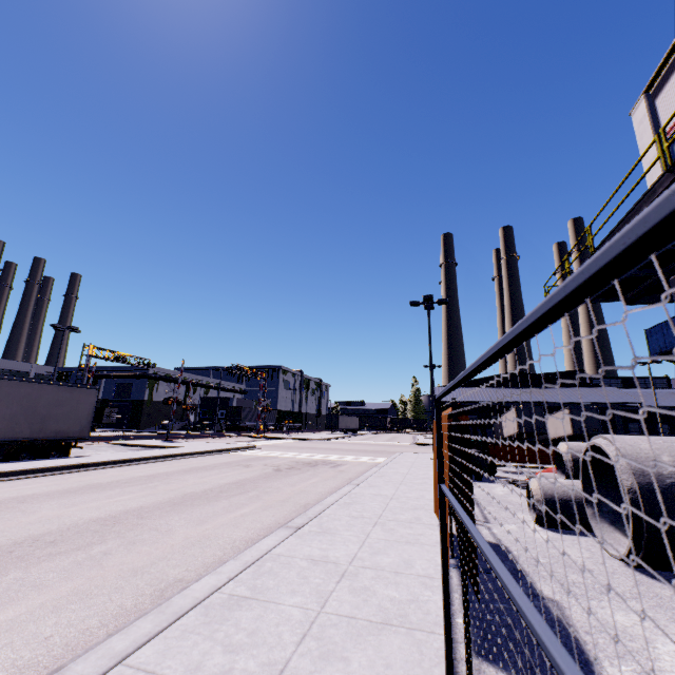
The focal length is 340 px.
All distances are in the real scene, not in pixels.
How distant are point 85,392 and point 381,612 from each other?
20.0 m

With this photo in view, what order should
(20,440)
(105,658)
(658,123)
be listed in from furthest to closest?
1. (20,440)
2. (658,123)
3. (105,658)

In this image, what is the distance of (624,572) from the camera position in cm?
507

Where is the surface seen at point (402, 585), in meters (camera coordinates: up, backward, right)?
(-3.02, -4.11, 0.79)

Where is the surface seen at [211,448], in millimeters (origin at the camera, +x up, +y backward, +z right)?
(-7593, -23031, -8601)

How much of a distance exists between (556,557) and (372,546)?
3069 millimetres

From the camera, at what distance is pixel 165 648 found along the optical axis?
2865mm

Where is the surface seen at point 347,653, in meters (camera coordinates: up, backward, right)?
(-2.68, -2.87, 0.09)

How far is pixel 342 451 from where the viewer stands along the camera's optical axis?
88.4 feet

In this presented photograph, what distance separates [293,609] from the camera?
3.53 m

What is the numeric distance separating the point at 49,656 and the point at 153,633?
3.47 ft

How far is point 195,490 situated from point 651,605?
10.6m

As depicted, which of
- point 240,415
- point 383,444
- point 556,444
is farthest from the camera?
point 240,415

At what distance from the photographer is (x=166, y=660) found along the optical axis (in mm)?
2717

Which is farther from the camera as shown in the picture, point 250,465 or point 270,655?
point 250,465

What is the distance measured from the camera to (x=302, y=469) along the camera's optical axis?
52.4 ft

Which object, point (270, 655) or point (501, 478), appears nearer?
point (270, 655)

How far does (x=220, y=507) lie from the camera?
859cm

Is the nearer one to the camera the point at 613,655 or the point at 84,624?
the point at 613,655

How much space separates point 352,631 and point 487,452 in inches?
537

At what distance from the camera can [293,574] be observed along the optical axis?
4.33 metres

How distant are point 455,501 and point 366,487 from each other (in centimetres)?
923

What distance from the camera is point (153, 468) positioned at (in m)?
14.9
